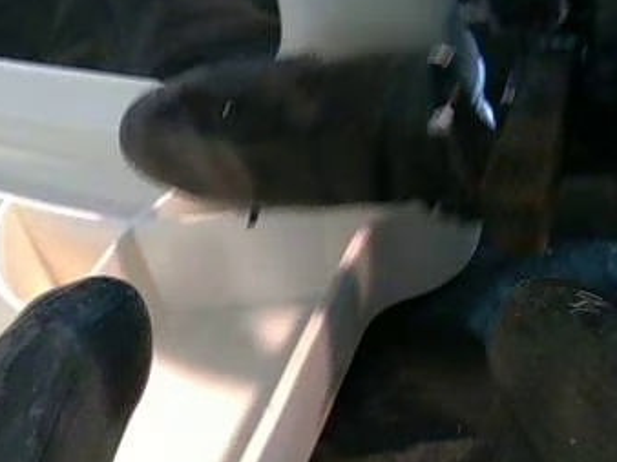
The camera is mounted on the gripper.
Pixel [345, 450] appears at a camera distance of 16 cm.
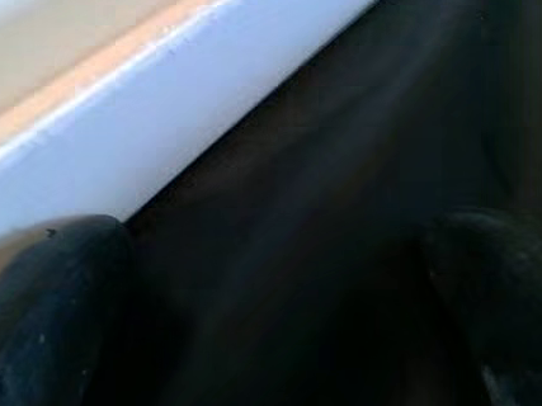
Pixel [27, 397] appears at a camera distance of 6 cm.
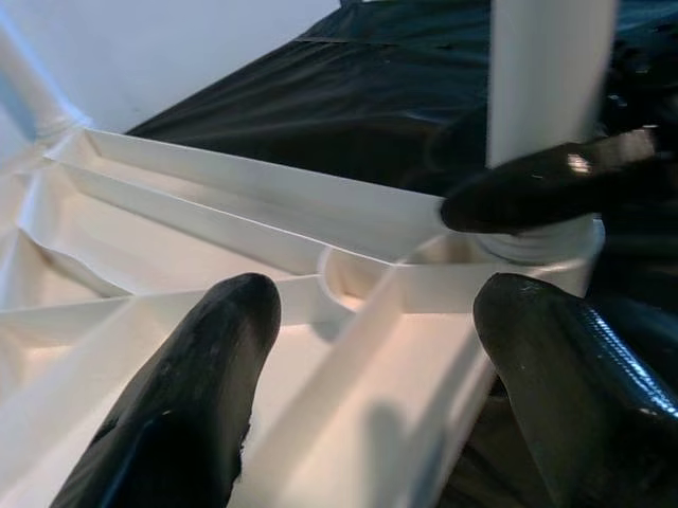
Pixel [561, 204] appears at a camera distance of 16 cm.
